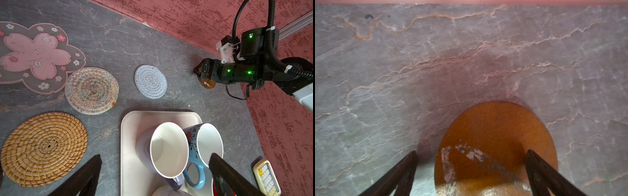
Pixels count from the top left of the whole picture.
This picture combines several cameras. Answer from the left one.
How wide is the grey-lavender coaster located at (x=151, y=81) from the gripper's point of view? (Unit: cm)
10.8 cm or so.
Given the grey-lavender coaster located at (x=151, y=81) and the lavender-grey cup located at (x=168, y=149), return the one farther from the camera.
It would be the grey-lavender coaster.
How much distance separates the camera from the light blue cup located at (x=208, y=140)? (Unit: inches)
The camera is 10.3 in from the light blue cup located at (x=208, y=140).
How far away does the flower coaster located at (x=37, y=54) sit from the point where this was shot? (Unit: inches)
Roughly 8.6 in from the viewpoint.
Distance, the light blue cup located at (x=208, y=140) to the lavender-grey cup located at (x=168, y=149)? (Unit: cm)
Straight line: 9.4 cm.
